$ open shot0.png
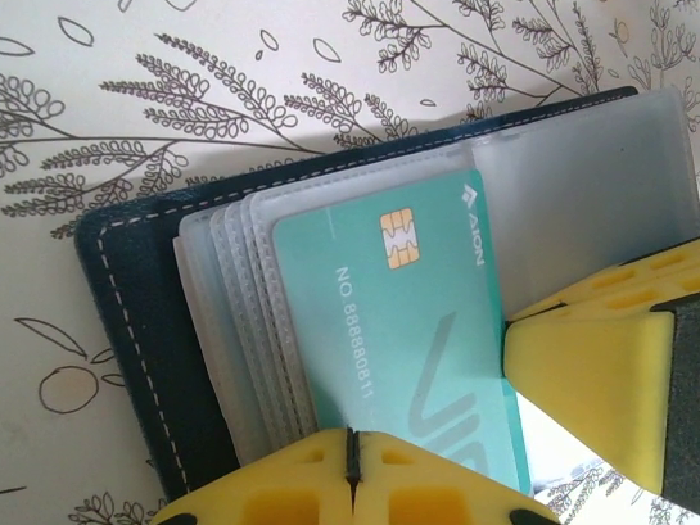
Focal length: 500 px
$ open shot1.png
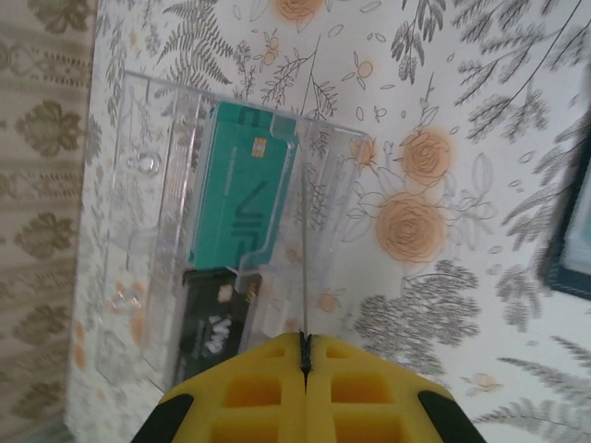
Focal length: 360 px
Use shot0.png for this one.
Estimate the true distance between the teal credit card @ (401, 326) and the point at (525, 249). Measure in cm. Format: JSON {"result_cm": 4.1}
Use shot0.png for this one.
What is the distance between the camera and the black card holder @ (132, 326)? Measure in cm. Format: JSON {"result_cm": 8.0}
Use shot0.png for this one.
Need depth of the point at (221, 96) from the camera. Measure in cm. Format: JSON {"result_cm": 9.4}
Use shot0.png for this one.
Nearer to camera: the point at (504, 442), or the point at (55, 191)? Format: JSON {"result": "point at (55, 191)"}
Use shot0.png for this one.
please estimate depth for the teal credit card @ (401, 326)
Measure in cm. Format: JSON {"result_cm": 10.1}
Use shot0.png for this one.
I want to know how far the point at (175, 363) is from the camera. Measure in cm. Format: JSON {"result_cm": 8.3}
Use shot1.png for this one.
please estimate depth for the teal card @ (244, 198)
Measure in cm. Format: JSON {"result_cm": 21.1}
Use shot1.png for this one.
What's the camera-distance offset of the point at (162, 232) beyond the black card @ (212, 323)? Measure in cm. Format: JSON {"result_cm": 11.9}
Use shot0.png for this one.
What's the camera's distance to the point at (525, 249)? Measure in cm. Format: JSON {"result_cm": 12.2}
